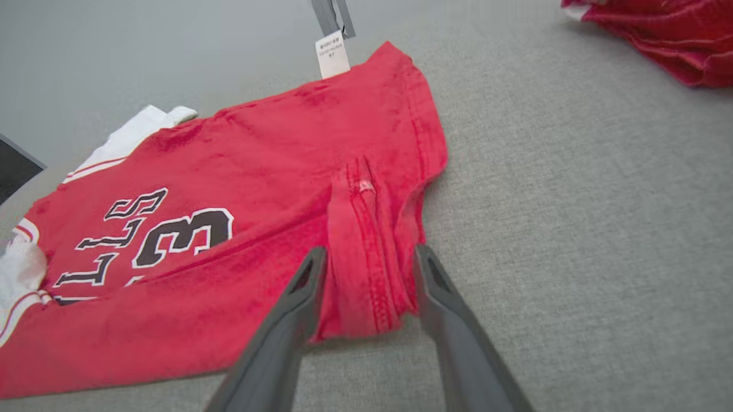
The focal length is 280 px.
Q: I'd like the distance from the camera to the spot at (312, 71). Use inches. Leave out the unit.
A: 12
Q: If I'm looking through this camera, how far away is the spot at (389, 337), in inches? Leave out the unit.
A: 5
Q: What's the camera's distance to the spot at (149, 337), in inches? Leave out the unit.
A: 6
Q: What's the depth to the spot at (69, 315), in inches? Leave out the unit.
A: 7
Q: Which has the larger depth value, the spot at (555, 281) or the spot at (629, 109)?
A: spot at (629, 109)
